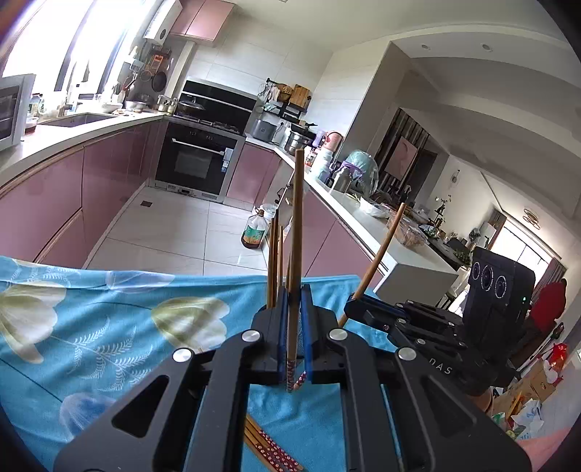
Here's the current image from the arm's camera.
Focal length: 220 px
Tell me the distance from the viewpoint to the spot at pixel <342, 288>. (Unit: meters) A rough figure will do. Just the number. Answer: 0.6
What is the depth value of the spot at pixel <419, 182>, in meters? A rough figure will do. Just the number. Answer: 3.9
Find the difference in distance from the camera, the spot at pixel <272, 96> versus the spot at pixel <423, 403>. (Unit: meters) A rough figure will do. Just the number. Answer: 2.3
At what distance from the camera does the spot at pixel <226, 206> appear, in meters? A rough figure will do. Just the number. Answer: 2.4
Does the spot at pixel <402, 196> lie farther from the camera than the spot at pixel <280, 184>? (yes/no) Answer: yes
